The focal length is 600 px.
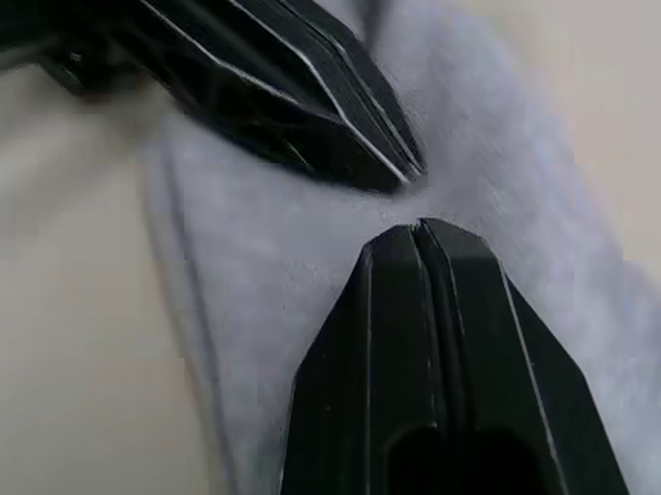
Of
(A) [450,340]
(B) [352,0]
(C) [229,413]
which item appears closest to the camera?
(A) [450,340]

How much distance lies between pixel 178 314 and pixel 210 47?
2.00 inches

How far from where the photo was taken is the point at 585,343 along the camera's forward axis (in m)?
0.085

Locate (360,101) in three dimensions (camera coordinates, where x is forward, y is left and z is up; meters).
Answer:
(0.114, -0.006, 0.028)

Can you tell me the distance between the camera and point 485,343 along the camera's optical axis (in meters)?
0.062

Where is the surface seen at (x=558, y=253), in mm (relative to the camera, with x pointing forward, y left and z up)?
(95, -37, -1)

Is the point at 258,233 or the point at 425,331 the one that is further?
the point at 258,233

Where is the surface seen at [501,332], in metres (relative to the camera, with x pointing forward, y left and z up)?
(0.064, -0.019, -0.009)

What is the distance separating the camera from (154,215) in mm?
120

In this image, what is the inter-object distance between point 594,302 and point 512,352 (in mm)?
34

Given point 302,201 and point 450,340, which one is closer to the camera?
point 450,340

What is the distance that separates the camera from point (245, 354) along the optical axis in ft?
0.308

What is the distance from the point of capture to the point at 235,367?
3.68 inches

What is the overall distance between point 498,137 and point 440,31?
0.032 meters

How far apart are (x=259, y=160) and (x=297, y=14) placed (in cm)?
3.0

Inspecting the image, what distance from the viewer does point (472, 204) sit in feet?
0.348

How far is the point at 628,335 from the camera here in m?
0.086

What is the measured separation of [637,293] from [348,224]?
0.165ft

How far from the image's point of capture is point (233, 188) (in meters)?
0.118

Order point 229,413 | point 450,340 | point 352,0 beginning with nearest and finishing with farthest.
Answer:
point 450,340 < point 229,413 < point 352,0

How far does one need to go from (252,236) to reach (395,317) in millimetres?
49

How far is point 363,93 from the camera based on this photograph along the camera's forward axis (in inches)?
4.55
